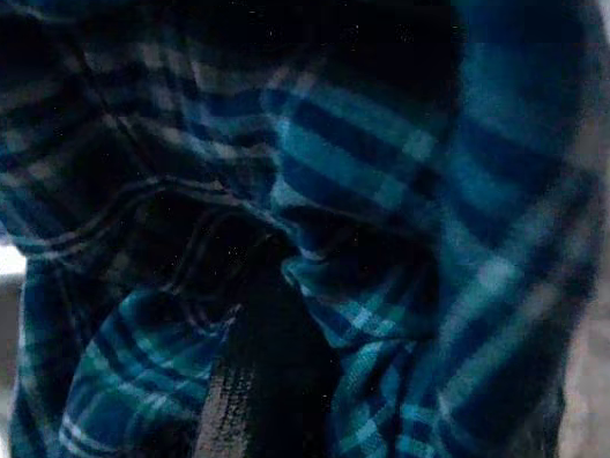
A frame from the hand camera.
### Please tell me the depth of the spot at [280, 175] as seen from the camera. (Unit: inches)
2.4 inches

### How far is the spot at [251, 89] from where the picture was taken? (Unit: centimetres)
6.1 centimetres

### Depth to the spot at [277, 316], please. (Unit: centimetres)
7.1 centimetres

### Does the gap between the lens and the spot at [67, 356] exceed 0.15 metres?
no

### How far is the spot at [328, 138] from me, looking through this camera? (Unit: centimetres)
5.7 centimetres

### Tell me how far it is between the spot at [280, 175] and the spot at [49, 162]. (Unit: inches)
1.5 inches

